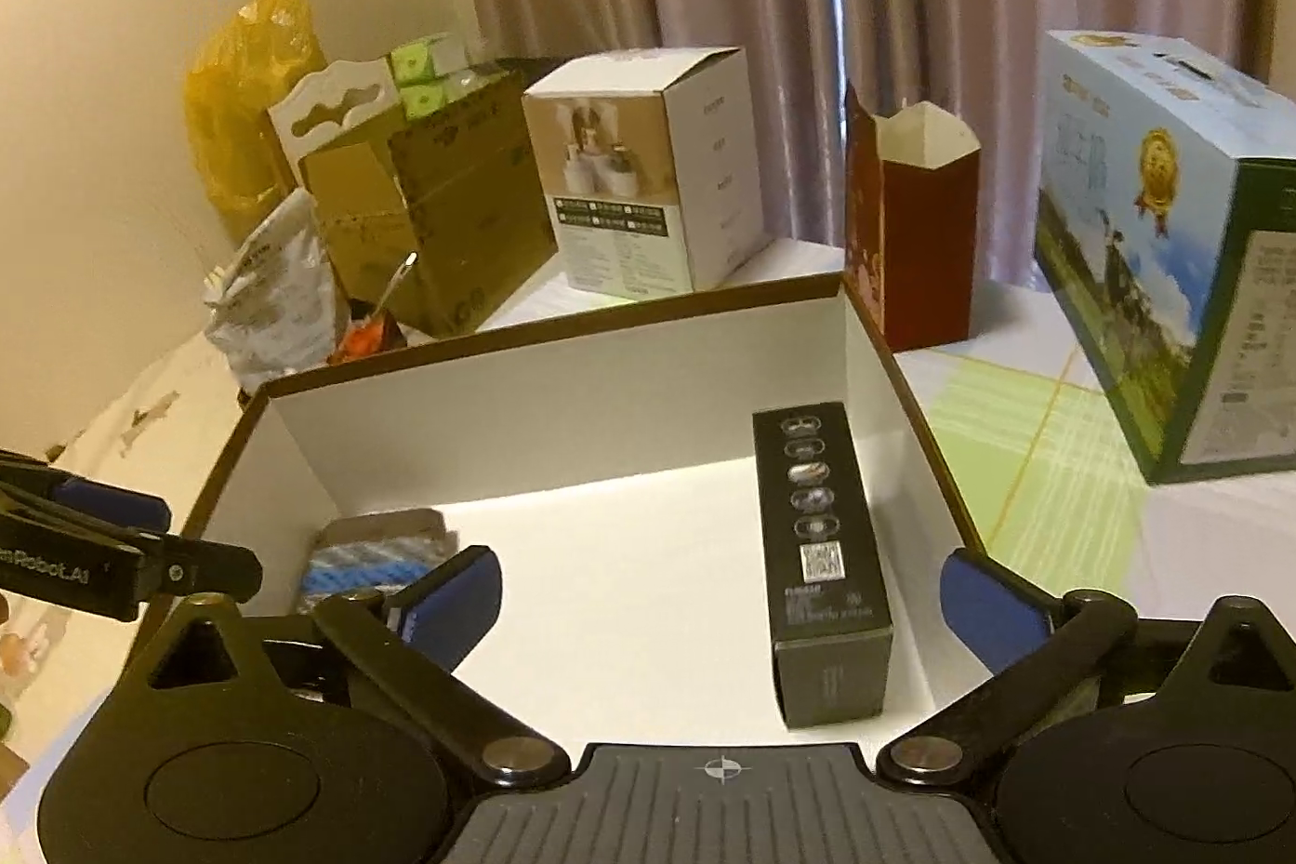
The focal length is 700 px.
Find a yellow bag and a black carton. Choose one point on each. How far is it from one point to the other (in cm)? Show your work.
Yellow bag: at (250, 64), depth ≈ 107.9 cm
Black carton: at (824, 577), depth ≈ 25.0 cm
Offset across the image ≈ 125.2 cm
Depth offset = 107.9 - 25.0 = 82.9 cm
Total distance = sqrt(offset across the image^2 + depth offset^2) = sqrt(125.2^2 + 82.9^2) = 150.2 cm
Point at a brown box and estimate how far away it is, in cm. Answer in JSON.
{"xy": [917, 161], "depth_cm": 40.7}
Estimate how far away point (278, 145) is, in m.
1.129
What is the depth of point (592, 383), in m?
0.368
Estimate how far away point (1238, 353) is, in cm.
28.5
